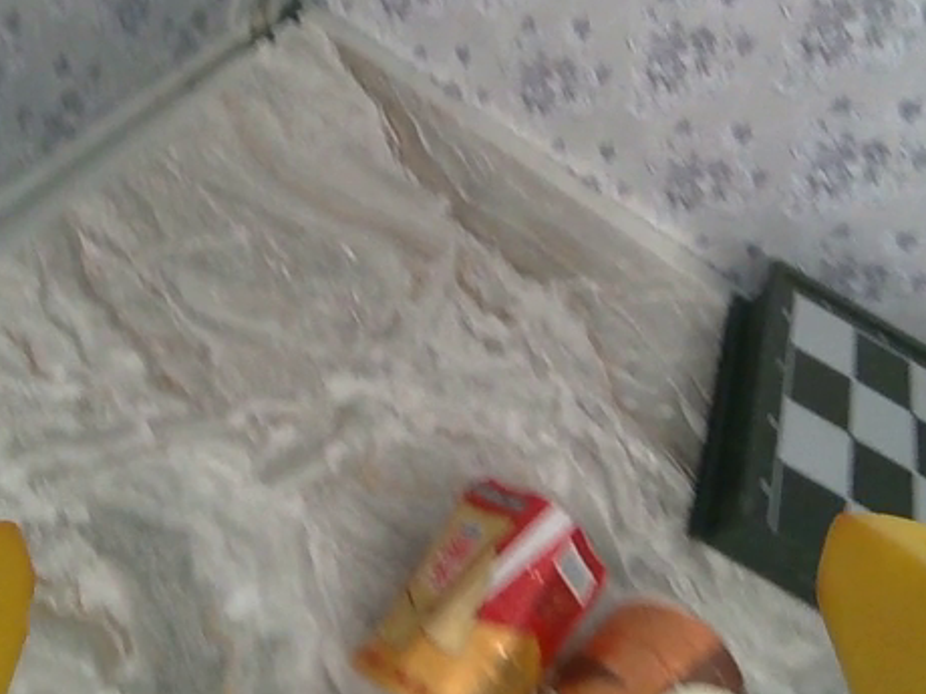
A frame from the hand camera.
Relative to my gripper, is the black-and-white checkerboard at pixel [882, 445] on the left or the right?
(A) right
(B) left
A
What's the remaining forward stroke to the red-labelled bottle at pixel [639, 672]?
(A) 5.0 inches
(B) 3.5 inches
A
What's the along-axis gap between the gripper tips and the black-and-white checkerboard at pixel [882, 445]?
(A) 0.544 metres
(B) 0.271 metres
B
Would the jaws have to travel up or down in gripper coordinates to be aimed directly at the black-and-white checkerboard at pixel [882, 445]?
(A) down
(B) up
A
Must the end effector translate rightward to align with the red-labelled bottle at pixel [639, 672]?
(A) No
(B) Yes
B
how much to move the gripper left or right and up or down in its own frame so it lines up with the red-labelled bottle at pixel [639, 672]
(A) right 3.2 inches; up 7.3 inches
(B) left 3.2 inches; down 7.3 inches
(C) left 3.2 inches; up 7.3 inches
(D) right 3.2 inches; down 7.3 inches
D
